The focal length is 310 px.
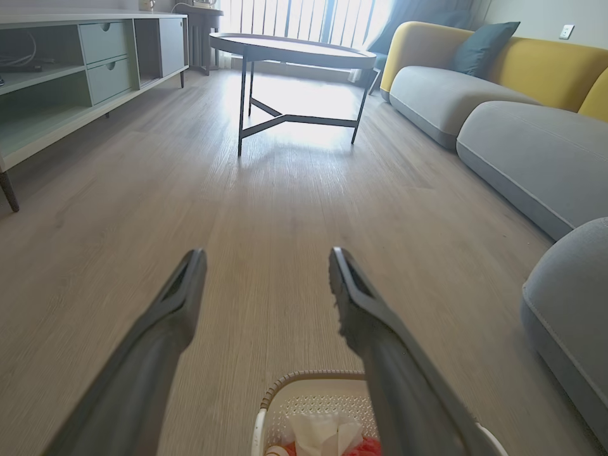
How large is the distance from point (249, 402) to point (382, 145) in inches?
61.05

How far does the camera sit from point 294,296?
2.519ft

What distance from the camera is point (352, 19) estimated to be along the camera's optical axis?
320.6cm

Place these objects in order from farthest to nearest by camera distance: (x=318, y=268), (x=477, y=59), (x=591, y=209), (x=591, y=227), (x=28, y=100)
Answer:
1. (x=477, y=59)
2. (x=28, y=100)
3. (x=591, y=209)
4. (x=318, y=268)
5. (x=591, y=227)

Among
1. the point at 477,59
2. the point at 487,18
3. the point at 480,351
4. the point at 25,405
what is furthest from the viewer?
the point at 487,18

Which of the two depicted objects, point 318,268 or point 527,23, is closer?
point 318,268

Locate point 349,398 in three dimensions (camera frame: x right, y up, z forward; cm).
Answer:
(6.8, -25.5, 47.7)

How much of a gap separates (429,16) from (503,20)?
2.269 feet

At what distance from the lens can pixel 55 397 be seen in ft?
1.62

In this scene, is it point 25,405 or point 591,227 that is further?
point 591,227

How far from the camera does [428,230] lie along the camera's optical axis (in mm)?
1104

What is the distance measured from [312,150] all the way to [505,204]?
0.89 metres

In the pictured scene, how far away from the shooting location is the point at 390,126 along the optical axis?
210.1 cm

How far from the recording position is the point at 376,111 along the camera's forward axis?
2.41m

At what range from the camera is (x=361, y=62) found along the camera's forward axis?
127.3 cm

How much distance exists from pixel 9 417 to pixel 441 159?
1.87m

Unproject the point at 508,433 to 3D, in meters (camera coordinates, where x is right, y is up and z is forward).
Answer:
(0.365, -0.368, 0.578)

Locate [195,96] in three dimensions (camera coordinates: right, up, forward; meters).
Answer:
(-0.786, 0.952, 2.146)

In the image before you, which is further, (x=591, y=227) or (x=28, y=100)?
(x=28, y=100)

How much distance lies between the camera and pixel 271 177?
50.35 inches

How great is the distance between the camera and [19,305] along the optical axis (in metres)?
0.62

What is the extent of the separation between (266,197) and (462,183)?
93.4cm

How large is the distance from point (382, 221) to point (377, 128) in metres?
1.13
